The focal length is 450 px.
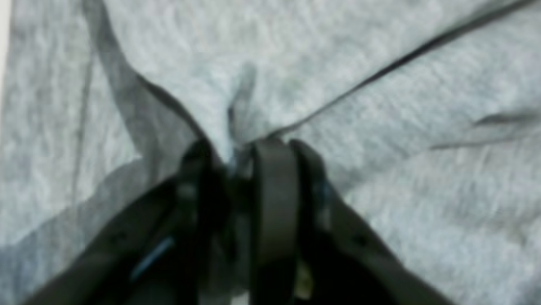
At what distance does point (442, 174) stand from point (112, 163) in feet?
0.341

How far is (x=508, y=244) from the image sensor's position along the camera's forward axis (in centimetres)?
15.9

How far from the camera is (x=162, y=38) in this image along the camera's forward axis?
4.94 inches

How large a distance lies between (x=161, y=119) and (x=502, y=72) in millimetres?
109

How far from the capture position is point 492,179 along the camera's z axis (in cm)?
15.4

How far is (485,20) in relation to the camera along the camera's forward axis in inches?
6.34

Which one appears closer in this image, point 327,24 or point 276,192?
point 276,192

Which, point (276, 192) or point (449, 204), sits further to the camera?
point (449, 204)

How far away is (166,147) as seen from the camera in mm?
121

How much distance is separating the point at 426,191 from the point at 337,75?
5.1cm

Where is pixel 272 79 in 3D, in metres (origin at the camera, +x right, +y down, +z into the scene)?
(0.000, -0.020, 0.125)

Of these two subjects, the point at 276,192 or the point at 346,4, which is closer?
the point at 276,192

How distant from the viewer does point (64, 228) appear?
117 mm

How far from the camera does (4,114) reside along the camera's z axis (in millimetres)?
112

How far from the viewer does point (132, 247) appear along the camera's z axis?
81mm

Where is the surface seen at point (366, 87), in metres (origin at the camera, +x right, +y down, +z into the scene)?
(0.028, -0.019, 0.134)

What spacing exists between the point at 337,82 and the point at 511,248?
91 mm

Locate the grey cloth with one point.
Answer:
(455,99)
